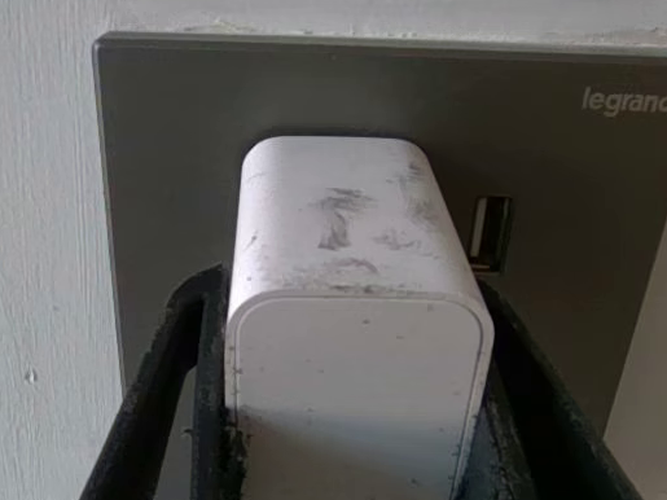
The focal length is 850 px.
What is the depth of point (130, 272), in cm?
14.3
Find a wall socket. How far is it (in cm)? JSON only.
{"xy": [210, 114], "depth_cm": 13.1}
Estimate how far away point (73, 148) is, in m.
0.144
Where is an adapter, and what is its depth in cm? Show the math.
Pixel: (355, 375)
Edge pixels: (226, 389), (483, 389)
Apparent size = 483 − 226 = 257 px
Actual size ≈ 3.0 cm
Depth = focal length × actual size / apparent size = 850 × 3.0 / 257 = 9.9 cm
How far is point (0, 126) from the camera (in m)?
0.143
